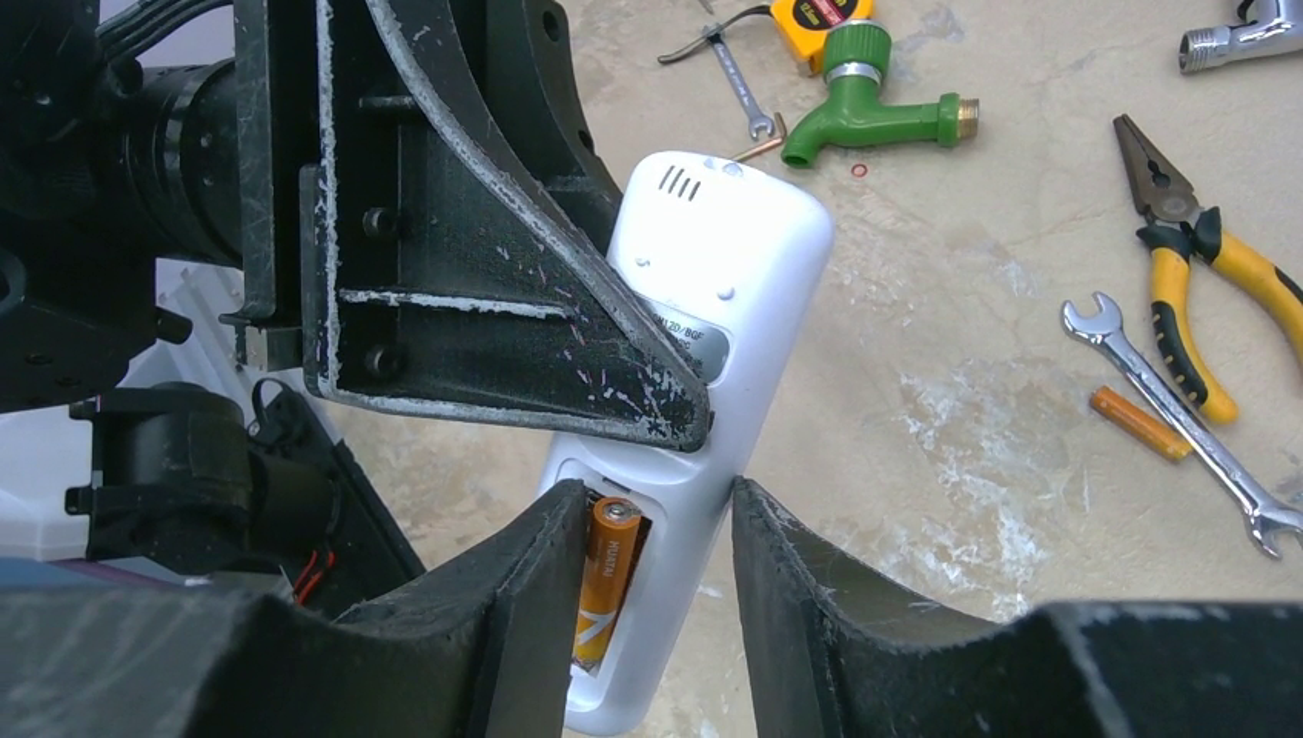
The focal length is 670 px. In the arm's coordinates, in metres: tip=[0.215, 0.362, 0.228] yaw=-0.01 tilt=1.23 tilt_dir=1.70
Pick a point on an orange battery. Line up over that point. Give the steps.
Orange battery: at (612, 534)
Spot straight below the gripper: (655, 496)
Gap right in the image ≈ -0.007 m
Gap up in the image ≈ -0.009 m
Image right, in the arm's axes = (cos(yaw), sin(yaw)) = (cos(-0.01), sin(-0.01)) = (1.000, -0.010)
Image up, in the arm's axes = (-sin(yaw), cos(yaw)) = (0.010, 1.000)
Move = gap right × image right + gap up × image up = -0.007 × (1.000, -0.010) + (-0.009) × (0.010, 1.000) = (-0.007, -0.009) m
New position = tip + move = (0.215, 0.362) + (-0.007, -0.009) = (0.208, 0.353) m
Length of the move = √((-0.007)² + (-0.009)²) = 0.011 m
Lined up already (within 0.02 m)? 0.011 < 0.02, so yes
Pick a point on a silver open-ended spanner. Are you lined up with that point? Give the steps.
Silver open-ended spanner: at (1268, 515)
Spot straight below the gripper: (655, 496)
Gap right in the image ≈ 0.186 m
Gap up in the image ≈ 0.018 m (measured parallel to the ground, though from here the point appears below the landing spot)
Image right, in the arm's axes = (cos(yaw), sin(yaw)) = (cos(-0.01), sin(-0.01)) = (1.000, -0.010)
Image up, in the arm's axes = (-sin(yaw), cos(yaw)) = (0.010, 1.000)
Move = gap right × image right + gap up × image up = 0.186 × (1.000, -0.010) + 0.018 × (0.010, 1.000) = (0.186, 0.016) m
New position = tip + move = (0.215, 0.362) + (0.186, 0.016) = (0.401, 0.378) m
Length of the move = √(0.186² + 0.016²) = 0.187 m
Lined up (within 0.02 m)? 0.187 ≥ 0.02, so no
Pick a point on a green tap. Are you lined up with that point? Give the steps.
Green tap: at (853, 122)
Spot straight below the gripper: (655, 496)
Gap right in the image ≈ 0.050 m
Gap up in the image ≈ 0.245 m
Image right, in the arm's axes = (cos(yaw), sin(yaw)) = (cos(-0.01), sin(-0.01)) = (1.000, -0.010)
Image up, in the arm's axes = (-sin(yaw), cos(yaw)) = (0.010, 1.000)
Move = gap right × image right + gap up × image up = 0.050 × (1.000, -0.010) + 0.245 × (0.010, 1.000) = (0.052, 0.244) m
New position = tip + move = (0.215, 0.362) + (0.052, 0.244) = (0.267, 0.606) m
Length of the move = √(0.052² + 0.244²) = 0.249 m
Lined up (within 0.02 m)? 0.249 ≥ 0.02, so no
